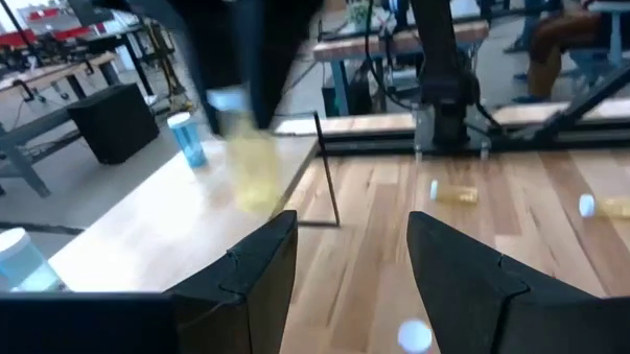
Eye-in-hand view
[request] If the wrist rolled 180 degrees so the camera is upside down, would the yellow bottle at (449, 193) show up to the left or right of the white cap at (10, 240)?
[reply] left
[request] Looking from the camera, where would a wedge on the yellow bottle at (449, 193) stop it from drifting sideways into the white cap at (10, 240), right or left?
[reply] left
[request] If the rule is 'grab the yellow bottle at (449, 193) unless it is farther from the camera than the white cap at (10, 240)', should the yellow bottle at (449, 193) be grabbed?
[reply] no
